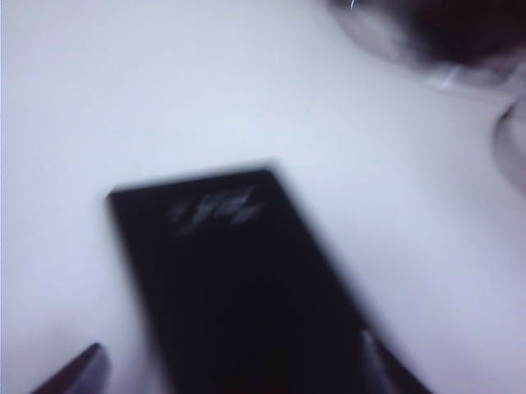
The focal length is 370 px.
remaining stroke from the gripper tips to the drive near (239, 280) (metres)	0.048
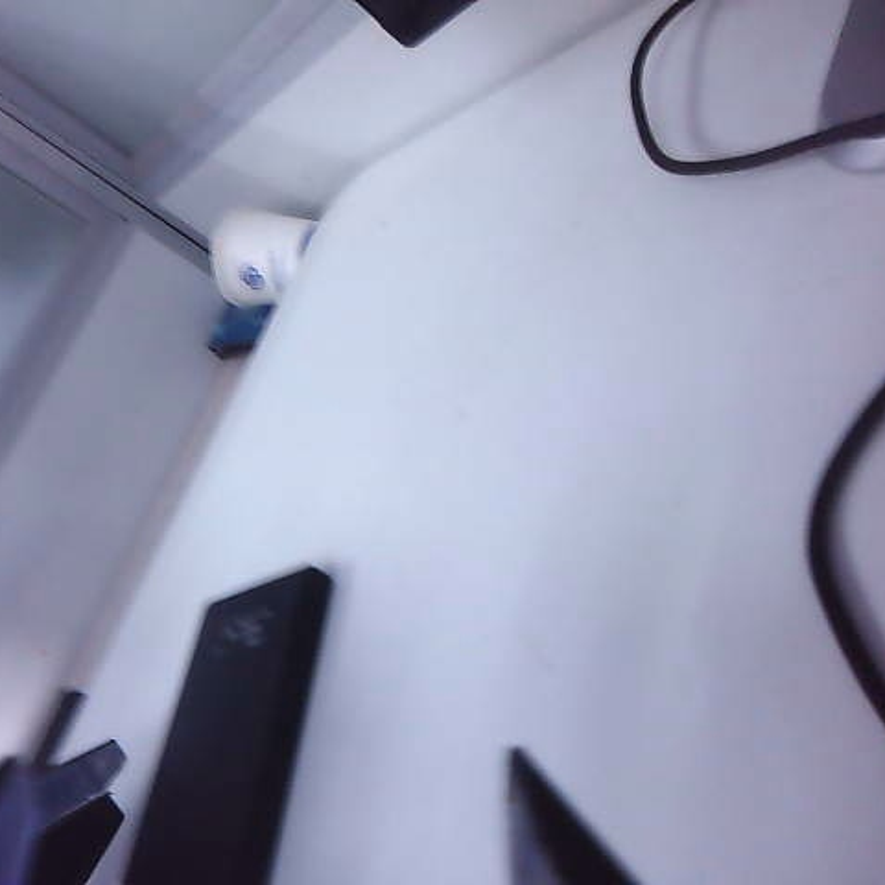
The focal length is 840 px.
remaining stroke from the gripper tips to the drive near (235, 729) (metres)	0.144
